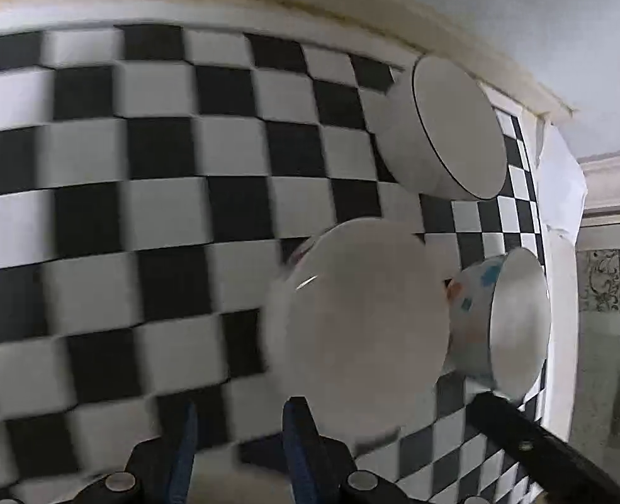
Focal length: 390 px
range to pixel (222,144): 0.22m
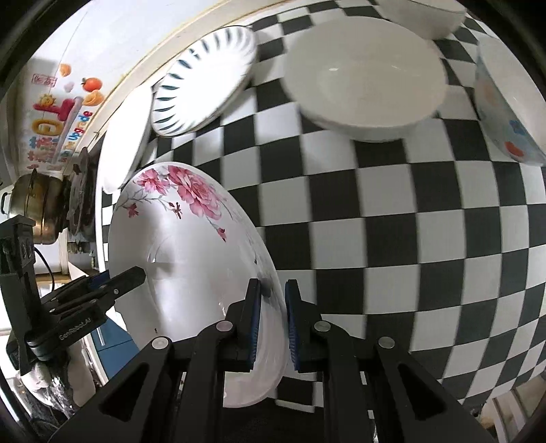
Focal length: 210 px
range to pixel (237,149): 0.20m
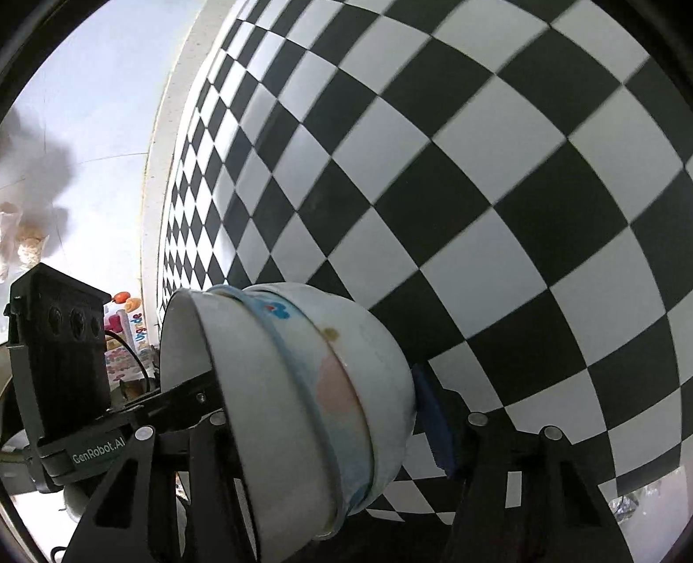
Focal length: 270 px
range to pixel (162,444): 0.06m
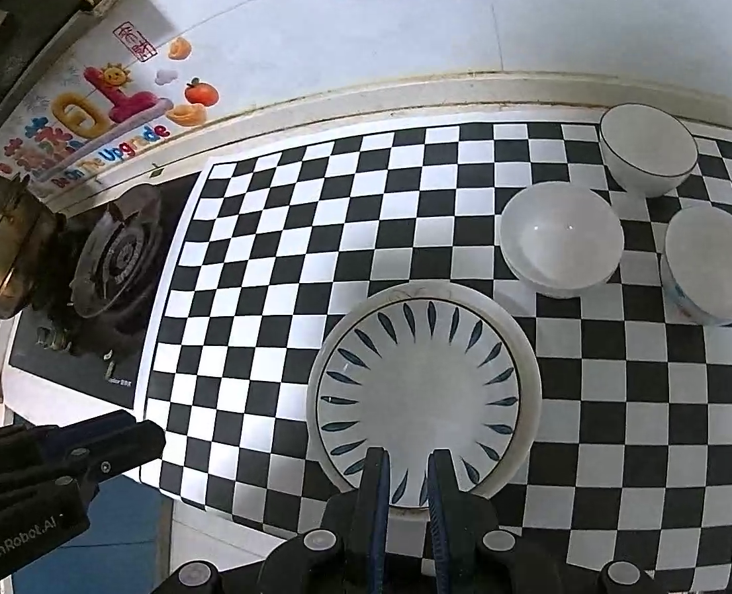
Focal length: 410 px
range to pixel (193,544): 1.22m
